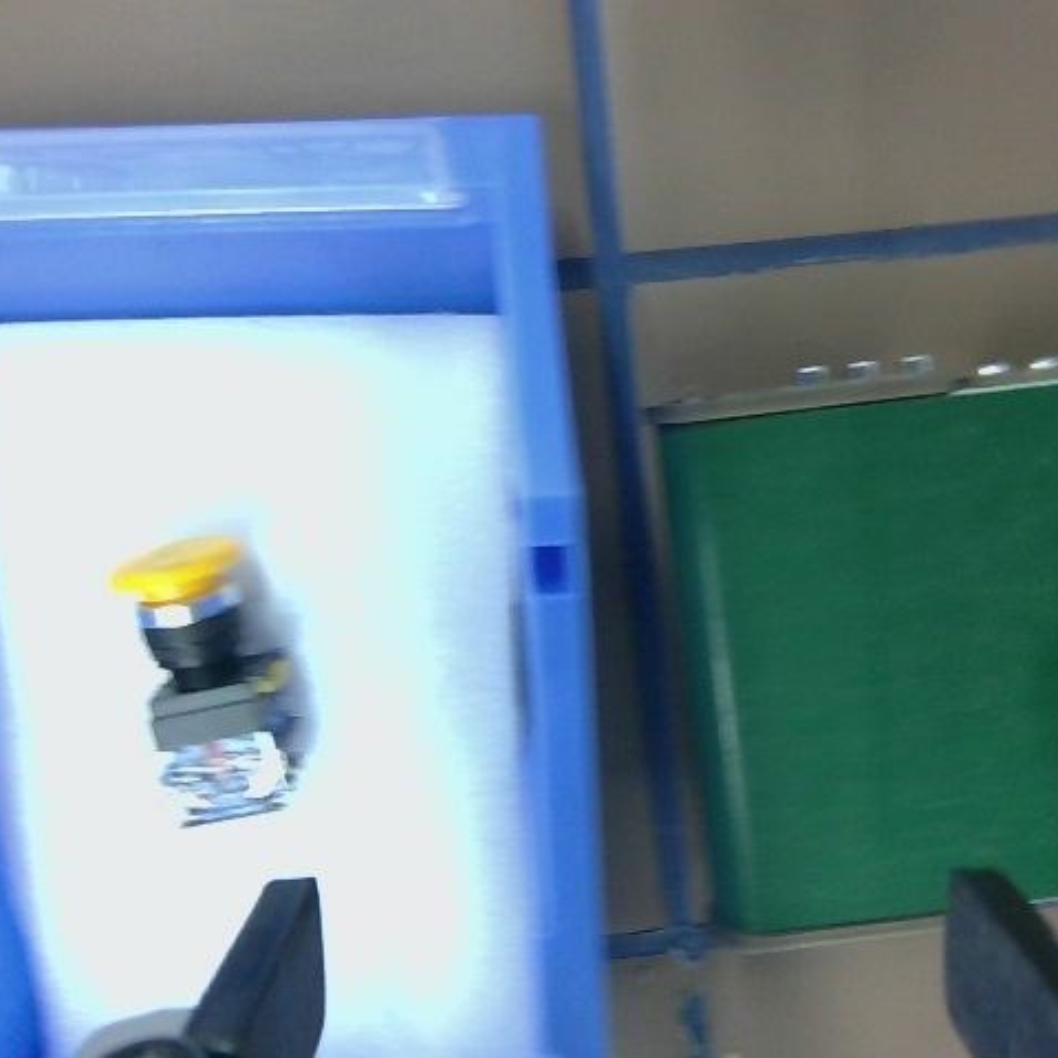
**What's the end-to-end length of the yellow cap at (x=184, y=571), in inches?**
About 1.5 in

